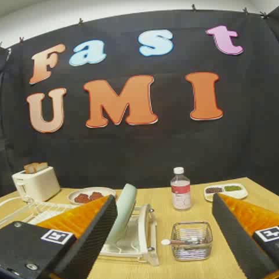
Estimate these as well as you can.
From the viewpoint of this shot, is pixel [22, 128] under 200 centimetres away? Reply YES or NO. YES.
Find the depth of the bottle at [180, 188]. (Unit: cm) 53.8 centimetres.
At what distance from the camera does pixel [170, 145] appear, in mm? 820 millimetres.
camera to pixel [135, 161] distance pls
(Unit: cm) 84.4 centimetres.
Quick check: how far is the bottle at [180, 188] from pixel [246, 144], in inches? 18.2 inches.
